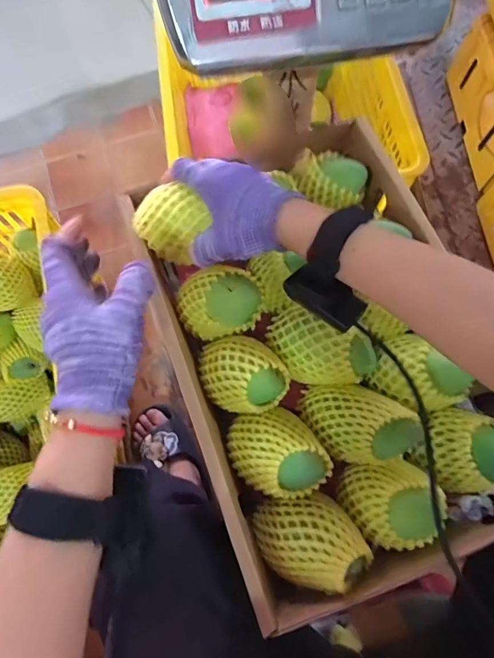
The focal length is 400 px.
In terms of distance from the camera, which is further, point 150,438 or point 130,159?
point 130,159

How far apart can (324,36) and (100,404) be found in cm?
33.9

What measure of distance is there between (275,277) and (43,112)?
93.7 cm

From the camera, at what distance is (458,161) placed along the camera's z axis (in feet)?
2.405

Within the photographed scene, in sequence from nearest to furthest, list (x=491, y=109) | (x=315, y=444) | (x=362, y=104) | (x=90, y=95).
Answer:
(x=315, y=444), (x=491, y=109), (x=362, y=104), (x=90, y=95)

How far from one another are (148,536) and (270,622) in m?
0.111

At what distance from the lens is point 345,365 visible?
1.191 ft

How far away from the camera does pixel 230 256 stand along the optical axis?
0.341 meters

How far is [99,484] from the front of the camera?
246 mm

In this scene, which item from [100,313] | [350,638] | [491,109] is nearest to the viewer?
[100,313]

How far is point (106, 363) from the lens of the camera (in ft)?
0.800

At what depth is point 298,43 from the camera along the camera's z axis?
13.04 inches

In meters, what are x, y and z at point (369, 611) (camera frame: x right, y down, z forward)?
(0.139, 0.321, 0.451)

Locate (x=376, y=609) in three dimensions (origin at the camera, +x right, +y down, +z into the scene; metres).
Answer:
(0.147, 0.320, 0.451)

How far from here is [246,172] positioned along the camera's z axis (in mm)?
353

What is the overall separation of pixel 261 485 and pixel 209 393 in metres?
0.097

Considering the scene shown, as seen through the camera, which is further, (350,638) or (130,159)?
(130,159)

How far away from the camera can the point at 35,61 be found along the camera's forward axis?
75.93 inches

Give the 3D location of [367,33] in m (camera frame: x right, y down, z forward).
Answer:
(0.101, -0.246, 0.330)

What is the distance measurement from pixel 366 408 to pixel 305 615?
0.547 feet

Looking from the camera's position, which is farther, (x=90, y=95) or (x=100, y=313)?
(x=90, y=95)

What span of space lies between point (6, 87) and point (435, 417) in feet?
8.242

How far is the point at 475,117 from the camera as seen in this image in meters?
0.703
